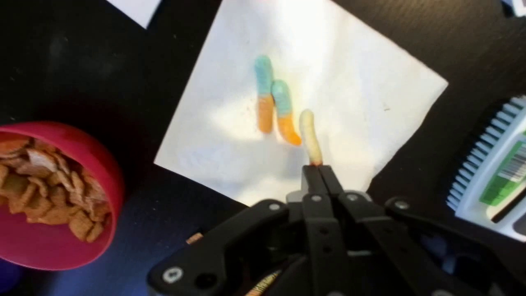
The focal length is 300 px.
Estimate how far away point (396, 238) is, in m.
0.093
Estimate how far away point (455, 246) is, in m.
0.102
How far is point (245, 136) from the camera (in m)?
0.237
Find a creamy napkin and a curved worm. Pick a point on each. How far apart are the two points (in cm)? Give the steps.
Creamy napkin: at (370, 89), depth: about 22.0 cm
Curved worm: at (280, 89), depth: about 21.3 cm
Offset across the image: about 6.6 cm
Depth offset = 22.0 - 21.3 = 0.7 cm
Distance = sqrt(offset across the image^2 + depth offset^2) = sqrt(6.6^2 + 0.7^2) = 6.6 cm
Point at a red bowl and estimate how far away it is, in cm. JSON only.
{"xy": [39, 246], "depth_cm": 25.1}
